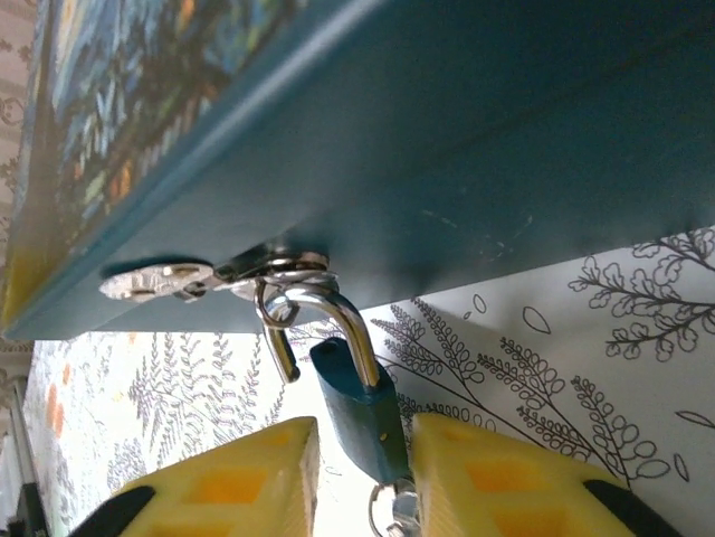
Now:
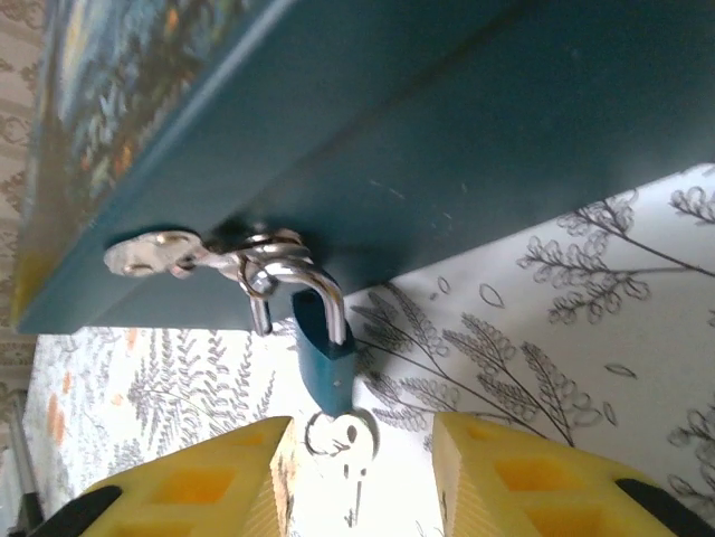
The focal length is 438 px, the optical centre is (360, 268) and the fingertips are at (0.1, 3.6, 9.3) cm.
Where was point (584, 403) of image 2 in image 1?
[649, 452]
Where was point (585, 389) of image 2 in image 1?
[651, 437]
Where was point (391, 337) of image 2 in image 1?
[417, 357]
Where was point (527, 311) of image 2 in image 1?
[580, 341]
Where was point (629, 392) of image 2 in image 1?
[706, 444]
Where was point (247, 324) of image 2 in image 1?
[256, 329]
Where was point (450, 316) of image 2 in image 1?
[487, 339]
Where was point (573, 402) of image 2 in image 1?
[635, 449]
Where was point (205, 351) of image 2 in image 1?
[209, 354]
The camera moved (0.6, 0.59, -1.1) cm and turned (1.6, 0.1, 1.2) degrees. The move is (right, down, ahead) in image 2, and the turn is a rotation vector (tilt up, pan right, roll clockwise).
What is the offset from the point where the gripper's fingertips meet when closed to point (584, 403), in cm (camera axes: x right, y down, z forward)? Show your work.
Same point in image 1: (649, 452)
Lens distortion: small
Without the rotation = (649, 452) rotated by (-1.6, -0.1, -1.2) degrees = (655, 460)
Disparity in x = 655 - 584 = 71 px
Pixels from centre = 655 - 360 = 295 px
Depth = (focal length × move right - pixels from centre × move ahead) / disparity = (438 × 0.6 - 295 × (-1.1)) / 71 = (262.8 - (-324.5)) / 71 = 587.3 / 71 = 8.3 cm
Right of the camera = (x - centre x) × depth / focal length = (584 - 360) × 8.3 / 438 = 4.2 cm
Down from the camera = (y - centre y) × depth / focal length = (403 - 268) × 8.3 / 438 = 2.6 cm
From the fingertips = (right, down, depth) - fingertips = (4.2, 2.6, 8.3) - (0.1, 3.6, 9.3) = (4.1, -1.0, -1.0) cm
Between the fingers? maybe
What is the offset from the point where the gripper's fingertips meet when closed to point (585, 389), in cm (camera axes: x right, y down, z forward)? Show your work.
Same point in image 1: (651, 437)
Lens distortion: small
Without the rotation = (651, 437) rotated by (-1.6, -0.1, -1.2) degrees = (657, 445)
Disparity in x = 657 - 585 = 72 px
Pixels from centre = 657 - 360 = 297 px
Depth = (focal length × move right - pixels from centre × move ahead) / disparity = (438 × 0.6 - 297 × (-1.1)) / 72 = (262.8 - (-326.7)) / 72 = 589.5 / 72 = 8.2 cm
Right of the camera = (x - centre x) × depth / focal length = (585 - 360) × 8.2 / 438 = 4.2 cm
Down from the camera = (y - centre y) × depth / focal length = (389 - 268) × 8.2 / 438 = 2.3 cm
From the fingertips = (right, down, depth) - fingertips = (4.2, 2.3, 8.2) - (0.1, 3.6, 9.3) = (4.1, -1.3, -1.1) cm
Between the fingers? maybe
